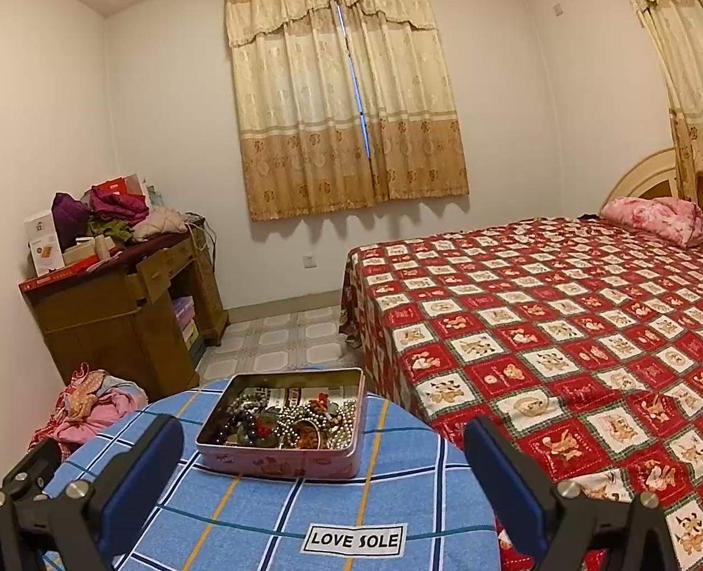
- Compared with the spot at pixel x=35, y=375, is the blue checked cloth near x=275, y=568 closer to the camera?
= Yes
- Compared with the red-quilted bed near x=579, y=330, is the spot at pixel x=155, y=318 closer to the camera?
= No
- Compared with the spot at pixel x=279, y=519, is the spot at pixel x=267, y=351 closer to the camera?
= No
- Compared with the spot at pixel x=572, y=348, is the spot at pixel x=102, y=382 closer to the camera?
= No
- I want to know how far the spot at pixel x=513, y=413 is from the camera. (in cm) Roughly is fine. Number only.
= 38
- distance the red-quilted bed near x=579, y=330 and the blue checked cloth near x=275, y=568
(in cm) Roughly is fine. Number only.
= 64
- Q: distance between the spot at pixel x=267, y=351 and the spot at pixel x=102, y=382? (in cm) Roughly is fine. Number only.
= 100
